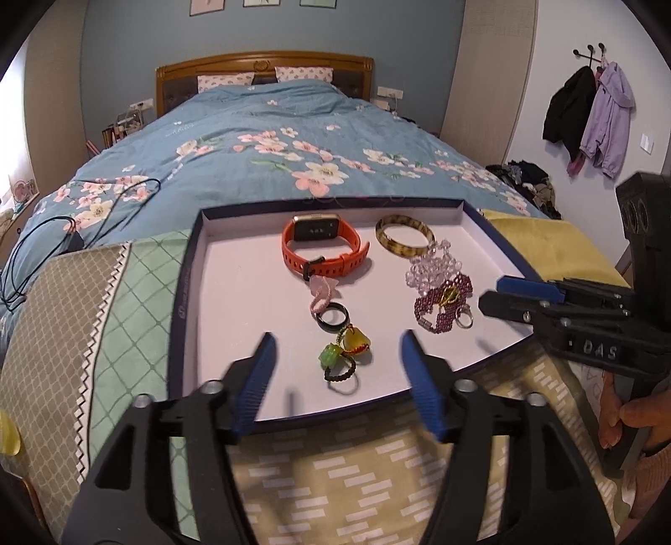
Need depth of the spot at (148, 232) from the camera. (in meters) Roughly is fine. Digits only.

0.32

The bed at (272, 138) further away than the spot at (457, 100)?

No

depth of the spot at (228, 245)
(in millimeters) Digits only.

220

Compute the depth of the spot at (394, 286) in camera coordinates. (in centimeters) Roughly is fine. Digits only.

21

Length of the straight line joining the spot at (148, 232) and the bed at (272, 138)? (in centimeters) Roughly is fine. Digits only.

46

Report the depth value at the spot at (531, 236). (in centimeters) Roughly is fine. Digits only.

31

